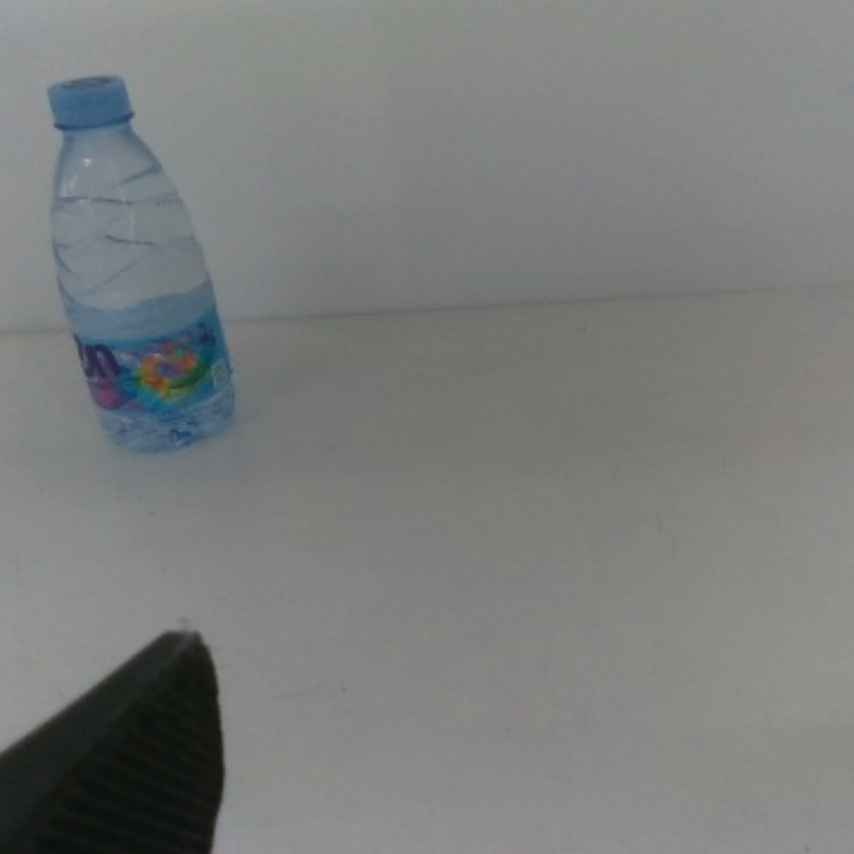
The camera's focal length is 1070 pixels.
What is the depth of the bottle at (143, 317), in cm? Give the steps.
Physical size ≈ 17.0 cm
Endpoints: (76, 78), (181, 448)
Size in pixels = √((181 − 76)² + (448 − 78)²) = 385 px
Distance = focal length × physical size / size in pixels = 1070 × 17.0 / 385 = 47.2 cm
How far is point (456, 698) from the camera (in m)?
0.361
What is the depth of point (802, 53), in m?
0.578
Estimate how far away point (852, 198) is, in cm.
61.9
